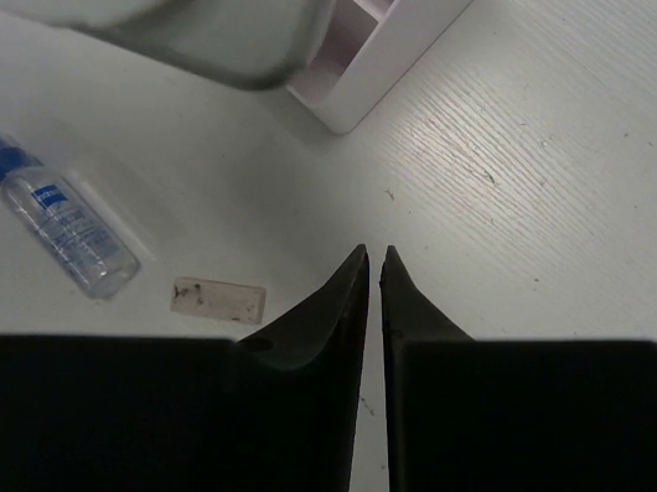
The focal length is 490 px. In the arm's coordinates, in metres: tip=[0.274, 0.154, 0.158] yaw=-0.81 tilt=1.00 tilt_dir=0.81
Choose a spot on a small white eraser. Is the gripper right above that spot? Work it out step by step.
Small white eraser: at (201, 298)
Where the gripper would land: (400, 257)
Gap right in the image ≈ -0.123 m
Gap up in the image ≈ -0.026 m
Image right, in the arm's axes = (cos(yaw), sin(yaw)) = (cos(-0.81), sin(-0.81)) = (0.689, -0.724)
Image up, in the arm's axes = (-sin(yaw), cos(yaw)) = (0.724, 0.689)
Move = gap right * image right + gap up * image up = -0.123 * (0.689, -0.724) + (-0.026) * (0.724, 0.689) = (-0.104, 0.071) m
Goal = tip + move = (0.274, 0.154) + (-0.104, 0.071) = (0.170, 0.225) m
Distance to move = sqrt((-0.104)^2 + 0.071^2) = 0.126 m
Lined up (within 0.02 m)? 0.126 >= 0.02, so no
